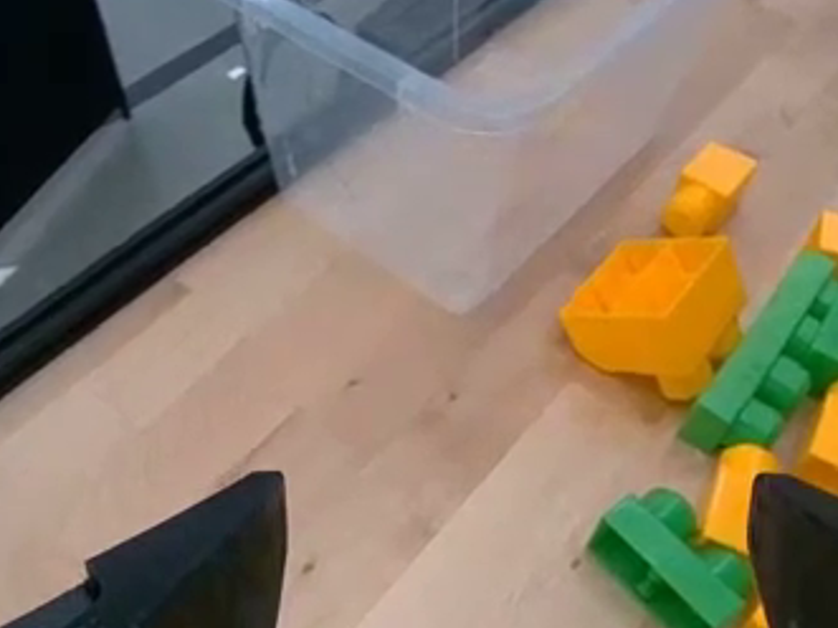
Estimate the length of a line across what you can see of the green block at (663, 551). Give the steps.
Actual size ≈ 6.5 cm
Opposite edges: (615, 503), (735, 623)
Size in the image = √((735 − 615)² + (623 − 503)²) = 170 px
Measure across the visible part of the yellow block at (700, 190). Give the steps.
Actual size ≈ 3.3 cm
Opposite edges: (680, 180), (734, 207)
Size in the image = √((734 − 680)² + (207 − 180)²) = 60 px
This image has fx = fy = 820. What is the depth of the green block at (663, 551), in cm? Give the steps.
Distance = focal length × actual size ÷ size in the image = 820 × 6.5 ÷ 170 = 31.4 cm
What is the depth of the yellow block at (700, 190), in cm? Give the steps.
Distance = focal length × actual size ÷ size in the image = 820 × 3.3 ÷ 60 = 45.1 cm
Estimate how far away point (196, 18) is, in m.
2.057
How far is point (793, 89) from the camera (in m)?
0.556
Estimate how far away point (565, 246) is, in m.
0.470
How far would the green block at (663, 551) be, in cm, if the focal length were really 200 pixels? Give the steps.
Distance = focal length × actual size ÷ size in the image = 200 × 6.5 ÷ 170 = 7.6 cm
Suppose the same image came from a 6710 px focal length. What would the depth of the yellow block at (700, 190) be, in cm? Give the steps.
Distance = focal length × actual size ÷ size in the image = 6710 × 3.3 ÷ 60 = 369.1 cm
